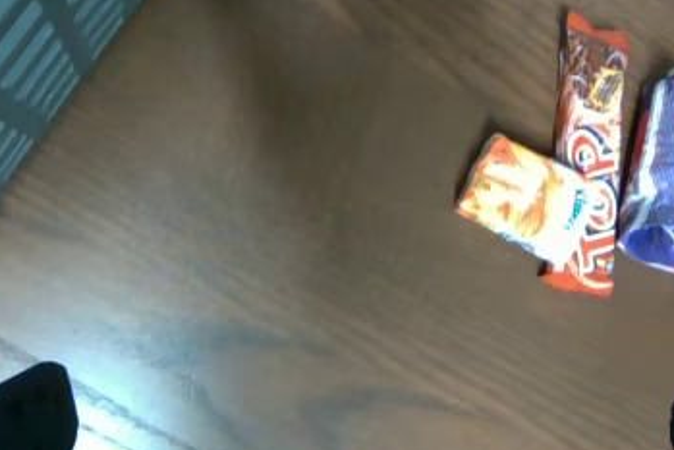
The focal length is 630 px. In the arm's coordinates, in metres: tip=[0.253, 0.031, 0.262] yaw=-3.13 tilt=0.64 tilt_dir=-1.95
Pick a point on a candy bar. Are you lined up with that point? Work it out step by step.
Candy bar: at (586, 145)
Where the gripper would land, going straight down: (235, 296)
Error right in the image ≈ 0.214 m
Error up in the image ≈ 0.096 m
Image right, in the arm's axes = (cos(yaw), sin(yaw)) = (cos(-3.13), sin(-3.13)) = (-1.000, -0.012)
Image up, in the arm's axes = (-sin(yaw), cos(yaw)) = (0.012, -1.000)
Move = error right · image right + error up · image up = 0.214 · (-1.000, -0.012) + 0.096 · (0.012, -1.000) = (-0.213, -0.099) m
New position = tip + move = (0.253, 0.031) + (-0.213, -0.099) = (0.040, -0.068) m
Length of the move = √((-0.213)² + (-0.099)²) = 0.235 m
Lined up (within 0.02 m)? 0.235 ≥ 0.02, so no
